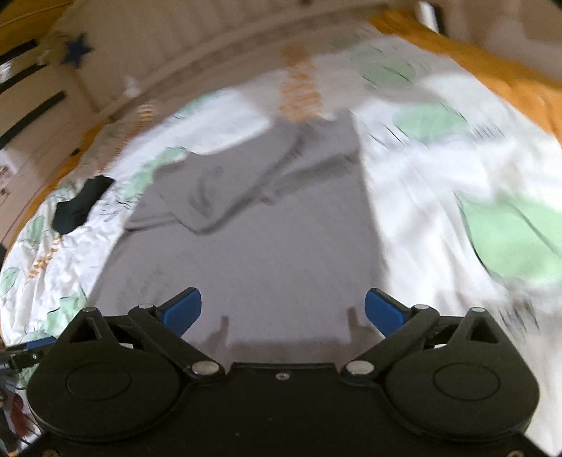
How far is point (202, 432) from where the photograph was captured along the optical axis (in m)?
0.037

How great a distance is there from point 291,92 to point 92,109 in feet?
4.703

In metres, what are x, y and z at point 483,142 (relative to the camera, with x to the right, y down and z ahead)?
(0.246, -0.111, 0.241)

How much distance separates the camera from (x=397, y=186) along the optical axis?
25.8 centimetres

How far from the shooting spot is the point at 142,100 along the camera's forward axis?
1.199 metres

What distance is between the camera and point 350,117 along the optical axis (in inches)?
15.37

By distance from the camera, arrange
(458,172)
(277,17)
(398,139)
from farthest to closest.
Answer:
1. (277,17)
2. (398,139)
3. (458,172)

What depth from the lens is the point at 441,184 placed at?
23.1cm

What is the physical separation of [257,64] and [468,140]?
96.2cm

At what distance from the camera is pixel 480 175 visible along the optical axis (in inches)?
8.44

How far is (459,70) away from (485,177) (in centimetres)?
34.1

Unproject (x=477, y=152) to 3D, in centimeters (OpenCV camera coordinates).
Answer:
(22.6, -9.4, 23.6)

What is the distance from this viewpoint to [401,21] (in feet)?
2.249

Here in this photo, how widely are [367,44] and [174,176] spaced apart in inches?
30.39

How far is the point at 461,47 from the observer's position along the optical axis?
43.5 cm

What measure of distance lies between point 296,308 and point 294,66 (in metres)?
0.847

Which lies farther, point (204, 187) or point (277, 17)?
point (277, 17)

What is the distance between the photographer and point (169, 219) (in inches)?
15.17

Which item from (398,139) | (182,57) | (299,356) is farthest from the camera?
(182,57)

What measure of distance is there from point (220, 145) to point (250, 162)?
0.217 metres

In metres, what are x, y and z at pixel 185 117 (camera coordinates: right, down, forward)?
(-0.358, -0.411, 0.832)

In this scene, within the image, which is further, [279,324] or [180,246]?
[180,246]
